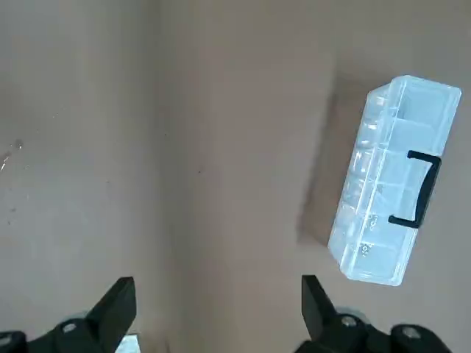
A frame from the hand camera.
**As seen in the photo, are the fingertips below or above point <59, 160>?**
below

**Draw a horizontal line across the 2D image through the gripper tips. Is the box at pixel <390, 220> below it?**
no

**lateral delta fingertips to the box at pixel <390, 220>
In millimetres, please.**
right by 278 mm

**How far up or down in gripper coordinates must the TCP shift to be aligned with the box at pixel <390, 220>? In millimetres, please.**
down by 61 mm

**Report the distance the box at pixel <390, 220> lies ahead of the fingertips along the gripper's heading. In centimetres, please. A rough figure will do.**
34 cm

